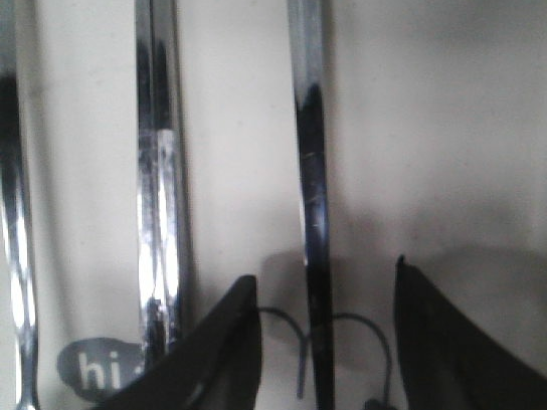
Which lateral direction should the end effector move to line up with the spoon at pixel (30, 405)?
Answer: left
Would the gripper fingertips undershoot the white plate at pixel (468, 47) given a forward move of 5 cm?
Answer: no
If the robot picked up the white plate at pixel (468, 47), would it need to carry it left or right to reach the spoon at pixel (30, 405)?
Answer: left
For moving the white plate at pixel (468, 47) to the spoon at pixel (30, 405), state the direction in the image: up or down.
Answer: down
